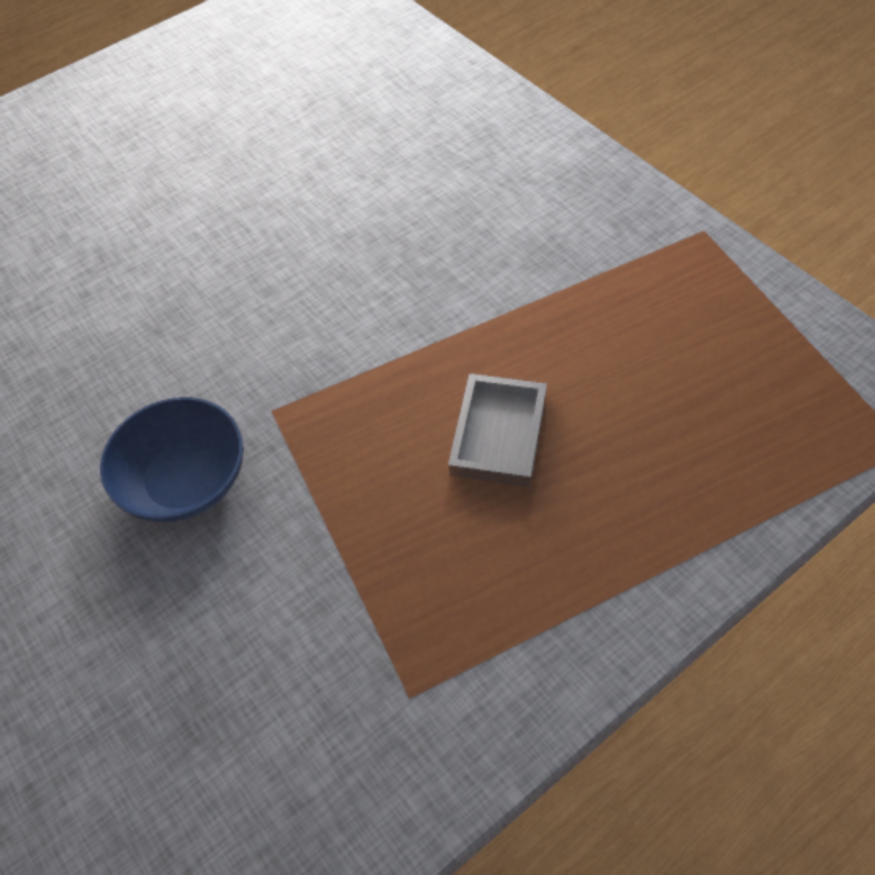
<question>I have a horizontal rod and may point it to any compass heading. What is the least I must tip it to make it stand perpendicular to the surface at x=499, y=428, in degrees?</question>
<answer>90°</answer>
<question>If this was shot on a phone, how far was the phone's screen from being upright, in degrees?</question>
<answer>56°</answer>
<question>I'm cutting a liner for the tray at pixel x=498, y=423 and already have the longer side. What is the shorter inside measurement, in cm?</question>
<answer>5 centimeters</answer>
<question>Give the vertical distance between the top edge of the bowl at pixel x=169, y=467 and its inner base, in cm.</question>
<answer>3 centimeters</answer>
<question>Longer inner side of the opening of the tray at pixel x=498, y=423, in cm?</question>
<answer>7 centimeters</answer>
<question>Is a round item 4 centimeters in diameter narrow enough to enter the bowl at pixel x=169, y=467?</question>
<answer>Yes</answer>
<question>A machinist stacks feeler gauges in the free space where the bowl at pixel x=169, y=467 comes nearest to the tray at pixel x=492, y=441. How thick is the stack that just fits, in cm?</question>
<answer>14 centimeters</answer>
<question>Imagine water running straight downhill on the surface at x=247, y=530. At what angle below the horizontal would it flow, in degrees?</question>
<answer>0°</answer>
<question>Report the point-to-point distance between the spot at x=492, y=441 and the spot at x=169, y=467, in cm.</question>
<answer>24 centimeters</answer>
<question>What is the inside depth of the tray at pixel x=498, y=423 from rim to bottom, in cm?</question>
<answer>1 centimeter</answer>
